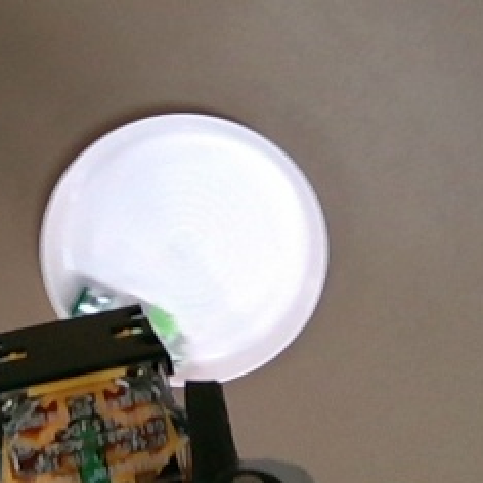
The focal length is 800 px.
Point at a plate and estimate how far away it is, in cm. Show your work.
Location: (205, 222)
Edge pixels: (63, 173), (313, 309)
Size in pixels = sqrt((313 - 63)**2 + (309 - 173)**2) = 285 px
Physical size ~ 18.7 cm
Distance from the camera = focal length * physical size / size in pixels = 800 * 18.7 / 285 = 52.5 cm
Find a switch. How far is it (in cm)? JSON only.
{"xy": [91, 432], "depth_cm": 14.2}
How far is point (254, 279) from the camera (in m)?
0.53
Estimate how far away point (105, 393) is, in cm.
14.3
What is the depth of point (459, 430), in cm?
54.1
